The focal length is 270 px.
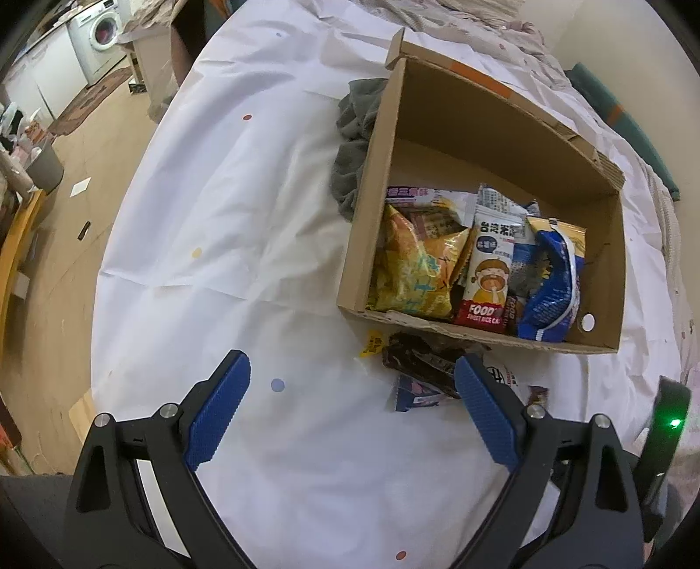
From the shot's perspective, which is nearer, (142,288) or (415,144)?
(142,288)

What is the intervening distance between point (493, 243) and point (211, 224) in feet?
0.790

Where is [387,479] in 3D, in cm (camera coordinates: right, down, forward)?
(3.0, 15.7, 17.5)

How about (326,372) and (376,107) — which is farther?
(376,107)

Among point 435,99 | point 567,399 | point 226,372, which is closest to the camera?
point 226,372

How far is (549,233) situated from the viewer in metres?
0.178

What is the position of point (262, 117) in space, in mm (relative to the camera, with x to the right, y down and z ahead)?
(-103, -195, 260)

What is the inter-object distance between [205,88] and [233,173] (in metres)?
0.128

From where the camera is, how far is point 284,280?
0.214 metres

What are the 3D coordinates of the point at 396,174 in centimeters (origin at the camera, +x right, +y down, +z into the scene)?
(4.4, -10.4, 24.0)

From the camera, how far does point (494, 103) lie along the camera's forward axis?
0.156m

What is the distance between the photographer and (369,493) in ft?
0.550

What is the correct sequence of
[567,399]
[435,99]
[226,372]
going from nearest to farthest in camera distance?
[226,372] < [435,99] < [567,399]

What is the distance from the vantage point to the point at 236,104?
0.251m

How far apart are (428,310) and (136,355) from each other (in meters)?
0.244

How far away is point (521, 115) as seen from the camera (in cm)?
15.7

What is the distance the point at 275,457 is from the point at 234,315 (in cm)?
11.5

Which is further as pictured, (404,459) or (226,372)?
(404,459)

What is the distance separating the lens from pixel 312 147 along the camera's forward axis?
0.264m

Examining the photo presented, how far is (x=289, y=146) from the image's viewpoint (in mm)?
258

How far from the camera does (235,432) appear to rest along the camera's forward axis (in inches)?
6.60

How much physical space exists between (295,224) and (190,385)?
0.163 meters

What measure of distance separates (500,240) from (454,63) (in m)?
0.270
